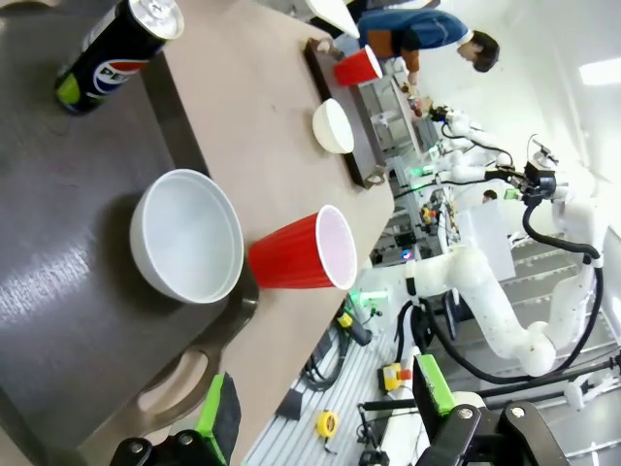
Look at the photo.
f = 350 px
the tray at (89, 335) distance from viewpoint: 22 cm.
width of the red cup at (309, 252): 8 cm.
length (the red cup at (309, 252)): 13 cm.
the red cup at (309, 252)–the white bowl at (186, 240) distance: 12 cm.
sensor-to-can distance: 18 cm.
